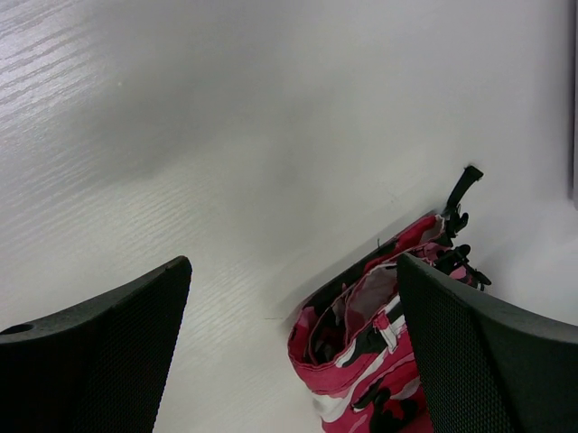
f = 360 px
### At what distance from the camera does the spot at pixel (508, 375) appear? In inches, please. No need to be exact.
Maybe 3 inches.

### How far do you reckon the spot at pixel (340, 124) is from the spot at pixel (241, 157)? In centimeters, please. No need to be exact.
I get 7 centimeters.

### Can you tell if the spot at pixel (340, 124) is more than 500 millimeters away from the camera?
Nope

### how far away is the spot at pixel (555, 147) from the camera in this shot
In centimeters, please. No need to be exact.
I'd say 32 centimeters.

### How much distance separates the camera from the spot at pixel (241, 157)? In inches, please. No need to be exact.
I'd say 8 inches.

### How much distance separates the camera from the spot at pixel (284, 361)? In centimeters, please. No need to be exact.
Maybe 29 centimeters.

